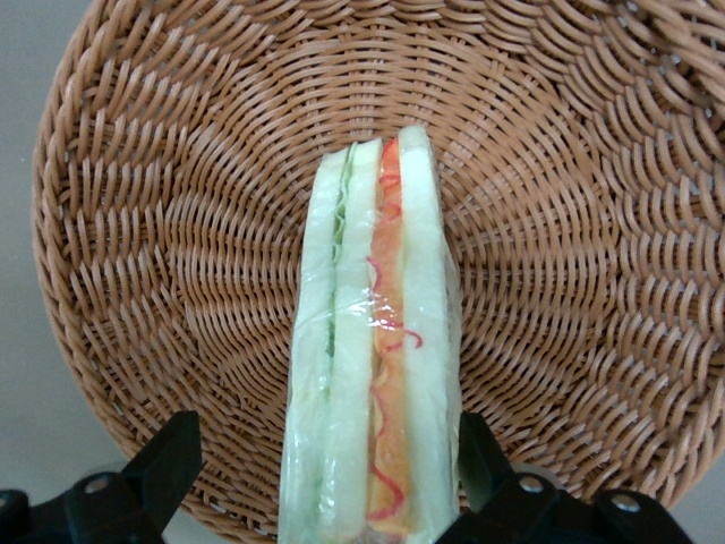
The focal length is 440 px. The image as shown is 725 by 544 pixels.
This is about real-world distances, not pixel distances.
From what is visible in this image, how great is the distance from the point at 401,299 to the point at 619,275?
118 mm

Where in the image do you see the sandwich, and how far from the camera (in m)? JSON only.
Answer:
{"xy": [375, 364], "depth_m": 0.131}

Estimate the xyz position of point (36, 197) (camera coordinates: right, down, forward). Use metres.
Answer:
(-0.141, -0.034, 0.188)

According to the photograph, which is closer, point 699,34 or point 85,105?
point 699,34

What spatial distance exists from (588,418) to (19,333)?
0.332m

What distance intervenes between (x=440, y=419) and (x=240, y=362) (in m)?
0.146

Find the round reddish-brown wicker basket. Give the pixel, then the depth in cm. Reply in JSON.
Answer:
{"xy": [170, 226], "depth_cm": 22.7}

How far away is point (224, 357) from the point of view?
0.794 feet

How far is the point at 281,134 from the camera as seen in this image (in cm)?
20.4

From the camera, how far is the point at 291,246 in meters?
0.220

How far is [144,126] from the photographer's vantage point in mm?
196

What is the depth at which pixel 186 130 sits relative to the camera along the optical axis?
208 mm

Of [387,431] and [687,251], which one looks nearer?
[387,431]

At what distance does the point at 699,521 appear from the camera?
0.749ft

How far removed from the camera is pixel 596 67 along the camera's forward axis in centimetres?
15.8

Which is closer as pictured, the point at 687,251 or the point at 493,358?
the point at 687,251

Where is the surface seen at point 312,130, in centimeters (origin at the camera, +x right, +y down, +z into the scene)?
(-2.4, -6.7, 20.1)

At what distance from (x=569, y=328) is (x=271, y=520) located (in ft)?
0.579

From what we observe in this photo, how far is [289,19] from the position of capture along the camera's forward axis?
0.184 metres
